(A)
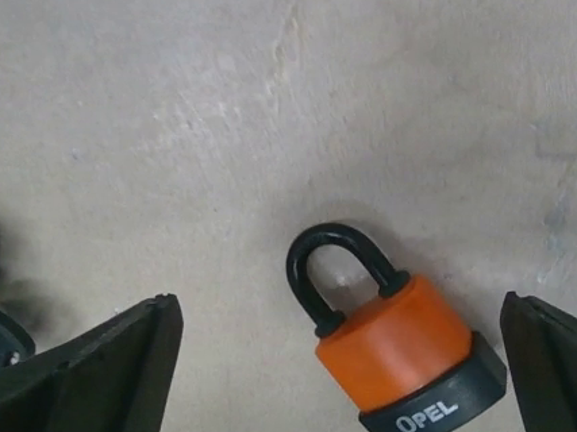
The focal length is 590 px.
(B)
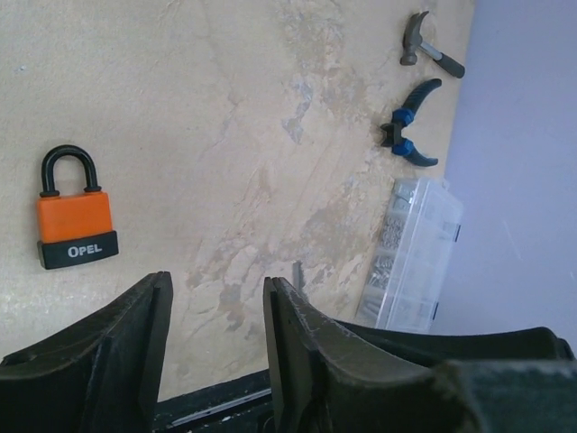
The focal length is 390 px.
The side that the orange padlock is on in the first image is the right.
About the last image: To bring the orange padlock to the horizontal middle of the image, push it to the right.
